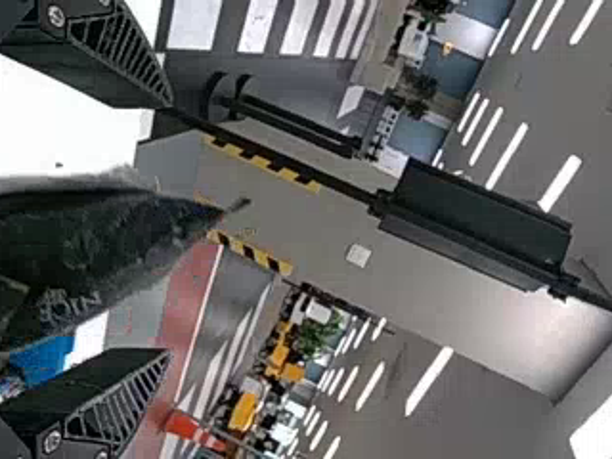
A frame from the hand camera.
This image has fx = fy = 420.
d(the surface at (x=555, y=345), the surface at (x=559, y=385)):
28 cm.
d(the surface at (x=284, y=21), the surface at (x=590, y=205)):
268 cm.
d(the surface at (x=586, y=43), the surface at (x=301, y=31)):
364 cm.
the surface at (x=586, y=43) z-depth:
463 cm.
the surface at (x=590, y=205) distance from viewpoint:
310 cm.
